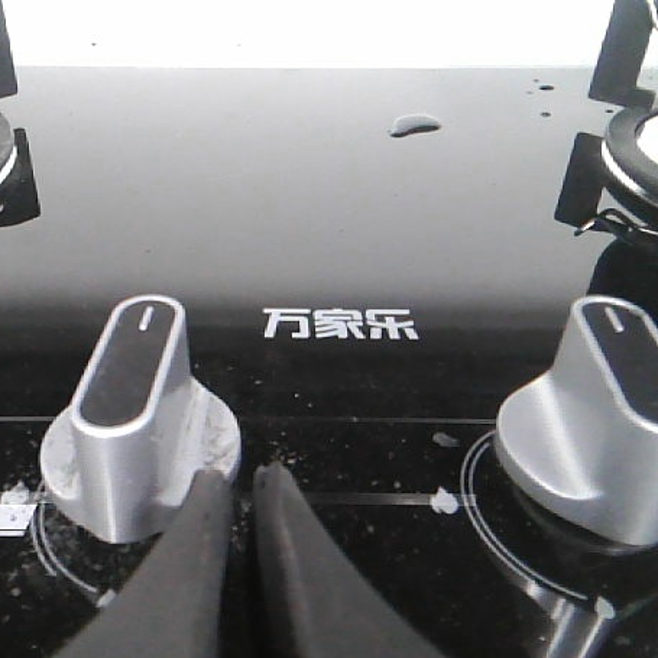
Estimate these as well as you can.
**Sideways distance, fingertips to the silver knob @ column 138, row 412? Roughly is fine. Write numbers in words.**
Two centimetres to the left.

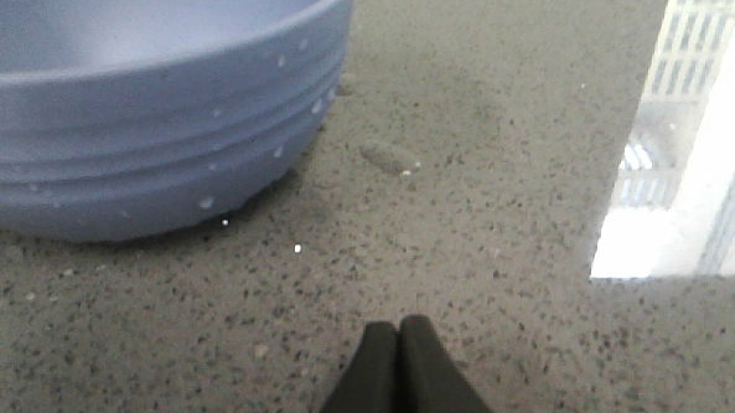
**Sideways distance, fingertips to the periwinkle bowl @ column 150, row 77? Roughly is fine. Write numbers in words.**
Five centimetres to the left.

